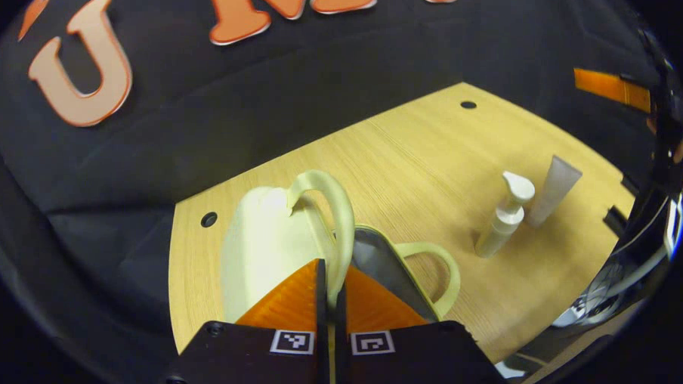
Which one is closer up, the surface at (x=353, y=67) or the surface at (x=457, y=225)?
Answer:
surface at (x=457, y=225)
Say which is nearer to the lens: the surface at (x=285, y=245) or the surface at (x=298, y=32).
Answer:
surface at (x=285, y=245)
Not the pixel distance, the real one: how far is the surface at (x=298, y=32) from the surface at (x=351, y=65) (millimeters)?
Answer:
182
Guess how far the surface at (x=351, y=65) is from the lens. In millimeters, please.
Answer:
541
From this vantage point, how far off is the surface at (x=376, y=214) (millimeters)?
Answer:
519
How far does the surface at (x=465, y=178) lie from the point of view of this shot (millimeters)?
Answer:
520
